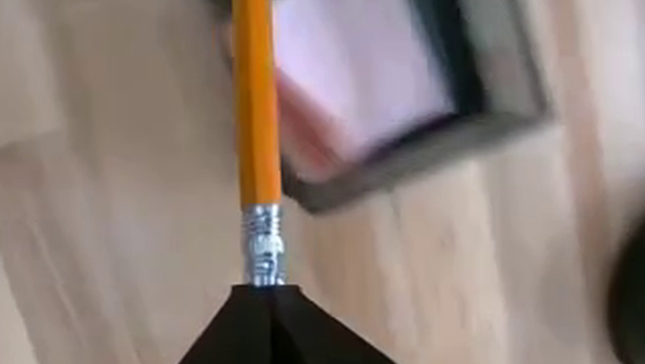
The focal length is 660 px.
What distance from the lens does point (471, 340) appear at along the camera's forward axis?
34.4 cm

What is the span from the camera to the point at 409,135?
0.960 ft

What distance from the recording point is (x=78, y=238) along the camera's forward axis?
27.1 centimetres

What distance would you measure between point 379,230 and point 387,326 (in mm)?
49

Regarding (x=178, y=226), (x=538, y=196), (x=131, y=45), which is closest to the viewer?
(x=131, y=45)

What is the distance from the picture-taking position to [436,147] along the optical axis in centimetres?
30.0

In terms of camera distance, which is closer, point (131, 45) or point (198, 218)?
point (131, 45)

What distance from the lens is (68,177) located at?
26.5 centimetres

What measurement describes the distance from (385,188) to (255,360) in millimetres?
239

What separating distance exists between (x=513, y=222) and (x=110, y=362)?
20.3 centimetres

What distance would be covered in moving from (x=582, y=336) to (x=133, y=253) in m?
0.236

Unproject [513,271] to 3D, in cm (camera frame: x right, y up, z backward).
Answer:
(9.2, -4.4, -34.3)

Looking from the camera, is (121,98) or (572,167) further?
(572,167)

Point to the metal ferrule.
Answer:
(259,253)

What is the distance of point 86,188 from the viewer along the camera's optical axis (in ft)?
0.881

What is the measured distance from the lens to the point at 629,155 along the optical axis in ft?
1.146

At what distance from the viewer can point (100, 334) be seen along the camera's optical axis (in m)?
0.283

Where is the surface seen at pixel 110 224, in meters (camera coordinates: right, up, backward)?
(-0.092, -0.018, -0.275)
